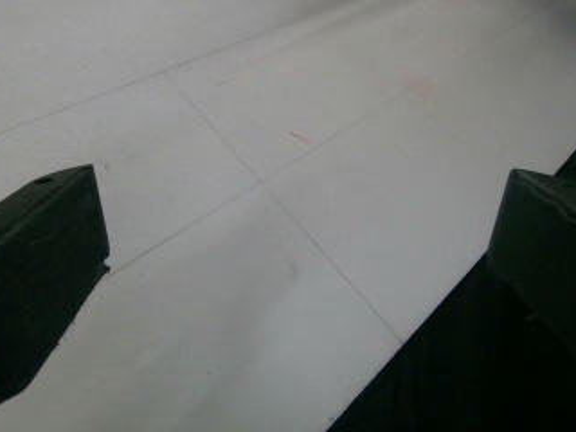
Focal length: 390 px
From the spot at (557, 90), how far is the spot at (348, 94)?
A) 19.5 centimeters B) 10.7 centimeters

A

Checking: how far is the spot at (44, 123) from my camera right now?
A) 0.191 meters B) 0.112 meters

A

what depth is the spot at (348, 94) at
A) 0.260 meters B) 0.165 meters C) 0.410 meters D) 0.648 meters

A

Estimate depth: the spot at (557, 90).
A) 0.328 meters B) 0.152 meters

A

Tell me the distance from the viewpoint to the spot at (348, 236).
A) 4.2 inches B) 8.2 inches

B

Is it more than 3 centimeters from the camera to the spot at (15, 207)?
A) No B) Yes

B

